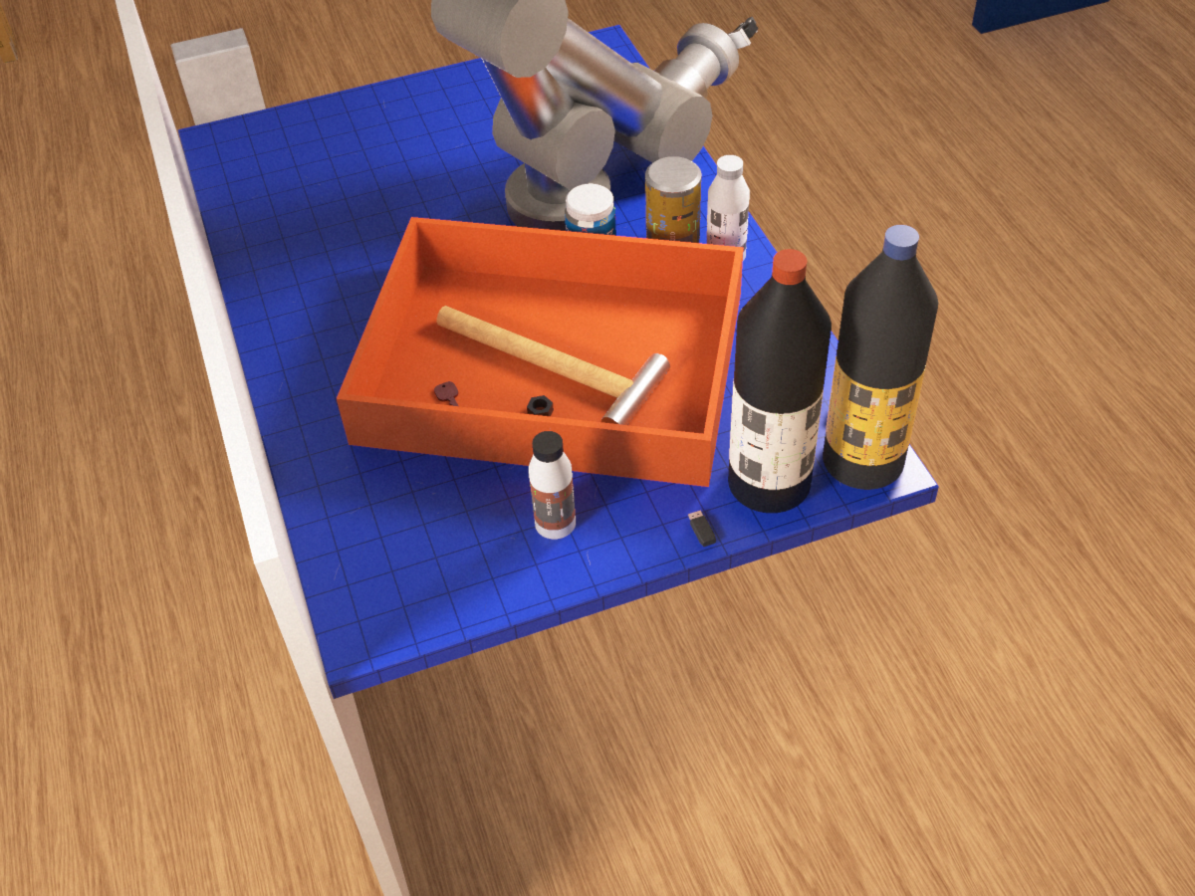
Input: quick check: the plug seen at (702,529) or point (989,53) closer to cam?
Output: The plug seen at (702,529).
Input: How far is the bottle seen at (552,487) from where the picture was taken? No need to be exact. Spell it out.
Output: Four feet.
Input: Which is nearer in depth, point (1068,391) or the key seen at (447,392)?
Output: The key seen at (447,392).
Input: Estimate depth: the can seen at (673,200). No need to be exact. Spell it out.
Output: Five feet.
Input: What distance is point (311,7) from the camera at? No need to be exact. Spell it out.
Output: Twelve feet.
